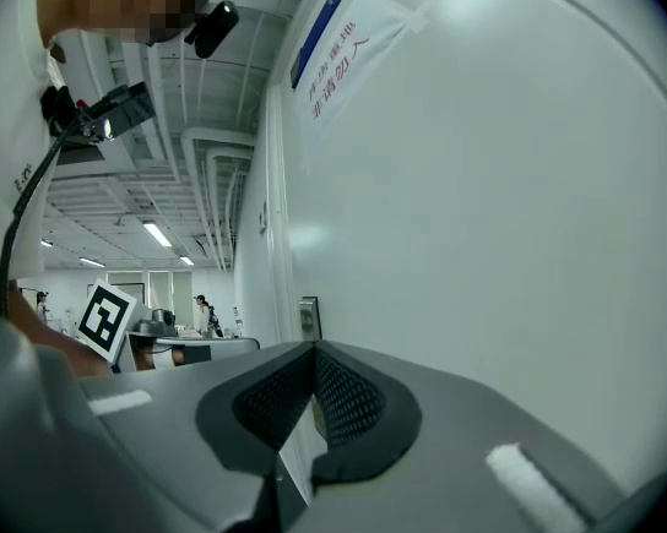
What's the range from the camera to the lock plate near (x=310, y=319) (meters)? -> about 0.342 meters
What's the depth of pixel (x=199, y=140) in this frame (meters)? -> about 0.908 meters
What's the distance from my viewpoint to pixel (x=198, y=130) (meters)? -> about 0.783 meters
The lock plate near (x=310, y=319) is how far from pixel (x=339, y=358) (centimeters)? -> about 26.3 centimeters
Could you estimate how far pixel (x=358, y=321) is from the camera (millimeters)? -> about 237 millimeters
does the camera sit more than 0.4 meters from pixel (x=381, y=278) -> no
